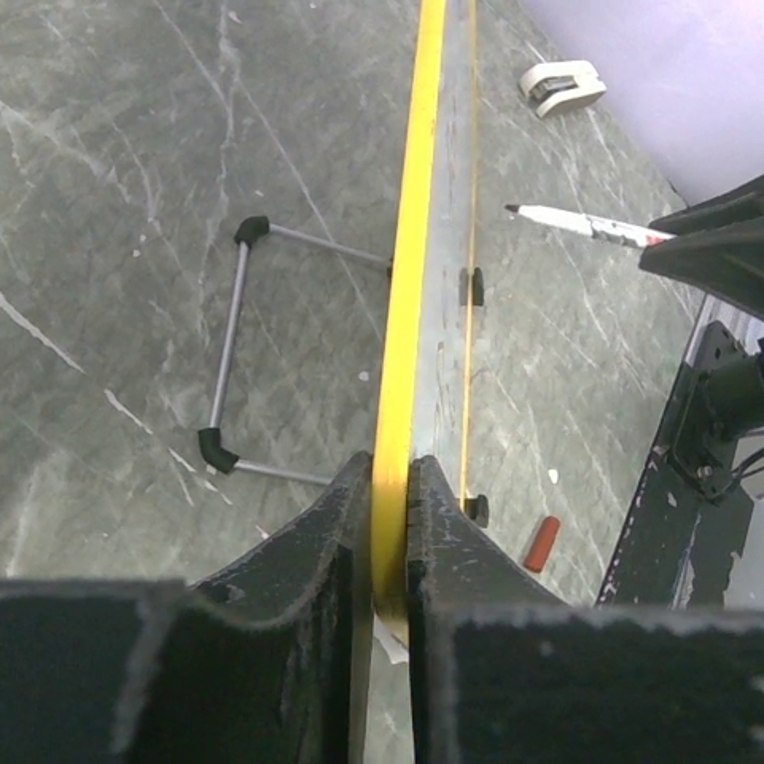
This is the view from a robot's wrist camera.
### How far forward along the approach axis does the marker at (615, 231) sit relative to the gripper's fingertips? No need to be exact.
0.18 m

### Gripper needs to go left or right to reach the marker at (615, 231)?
right

